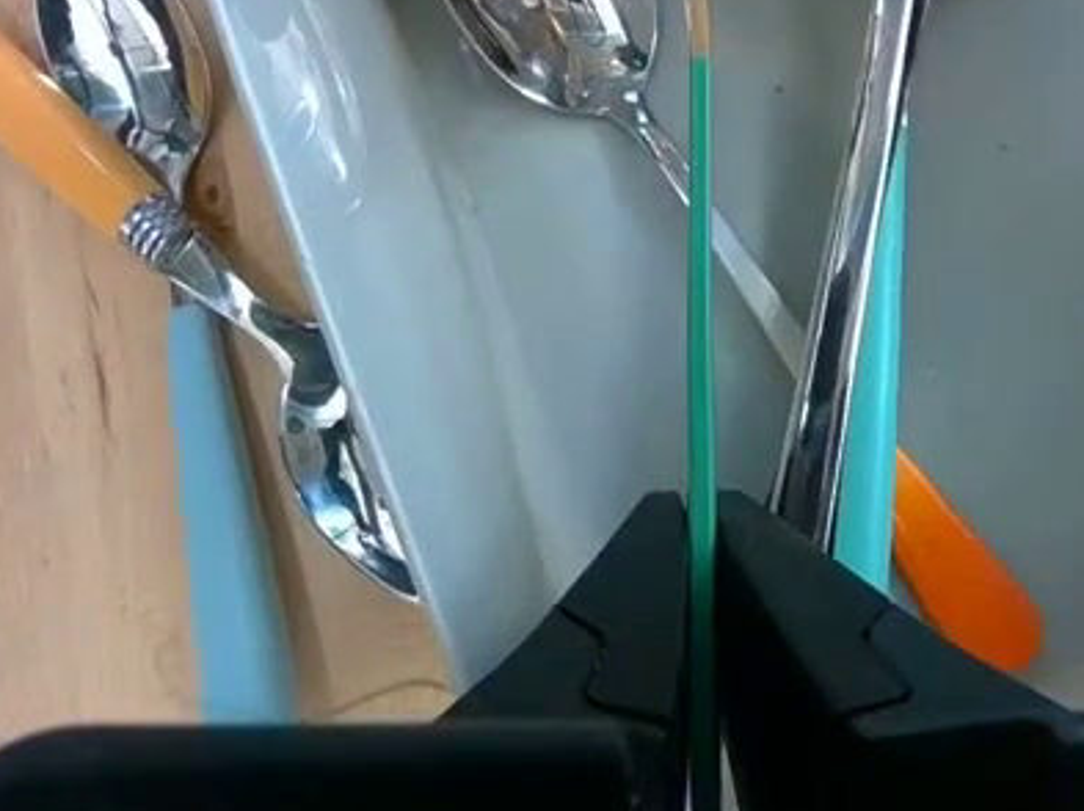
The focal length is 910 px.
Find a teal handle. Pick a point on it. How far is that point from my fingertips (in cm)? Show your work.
Where the fingertips would meet: pixel (714, 543), depth ≈ 10.9 cm
Teal handle: pixel (235, 605), depth ≈ 16.4 cm
Forward = object depth - fingertip depth = 16.4 - 10.9 = 5.5 cm
Right of the fingertips ≈ -8.2 cm
Down from the fingertips ≈ 2.1 cm
Straight-line distance = √(forward² + right² + down²) = √(5.5² + (-8.2)² + 2.1²) = 10.1 cm
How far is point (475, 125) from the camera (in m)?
0.167
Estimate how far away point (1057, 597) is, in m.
0.158
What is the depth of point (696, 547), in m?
0.091
